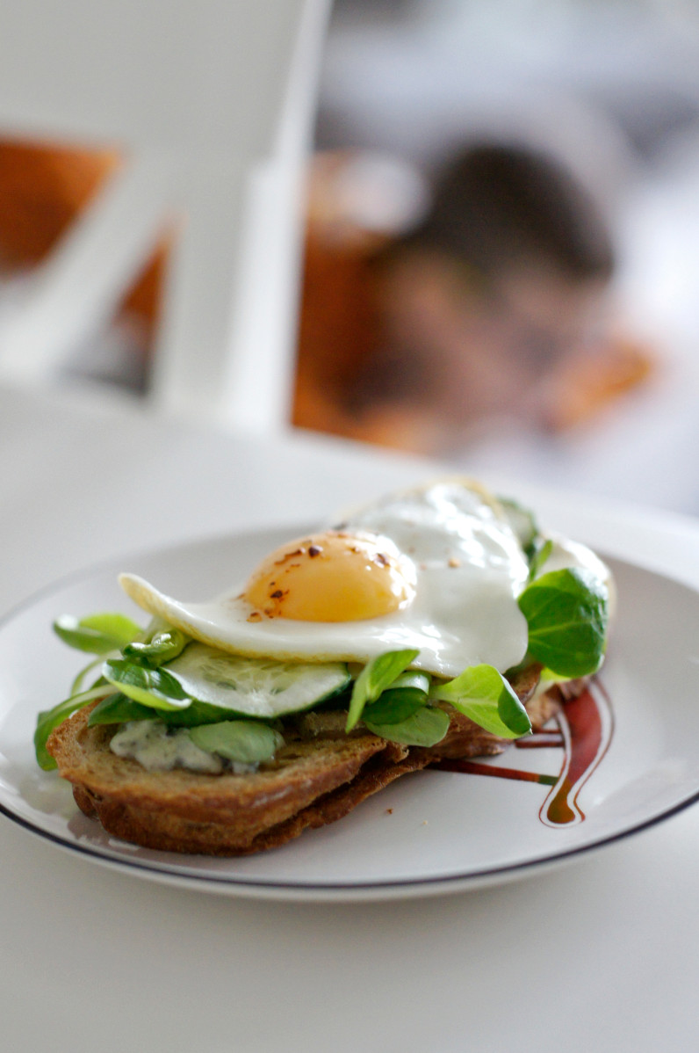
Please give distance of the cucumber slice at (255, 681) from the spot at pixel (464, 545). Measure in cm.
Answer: About 8.3 centimeters
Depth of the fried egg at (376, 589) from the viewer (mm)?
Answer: About 351 millimeters
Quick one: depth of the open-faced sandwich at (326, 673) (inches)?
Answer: About 12.8 inches
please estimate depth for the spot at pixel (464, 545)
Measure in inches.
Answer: About 15.1 inches
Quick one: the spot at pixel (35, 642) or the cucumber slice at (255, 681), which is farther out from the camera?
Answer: The spot at pixel (35, 642)
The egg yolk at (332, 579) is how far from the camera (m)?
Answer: About 0.351 meters
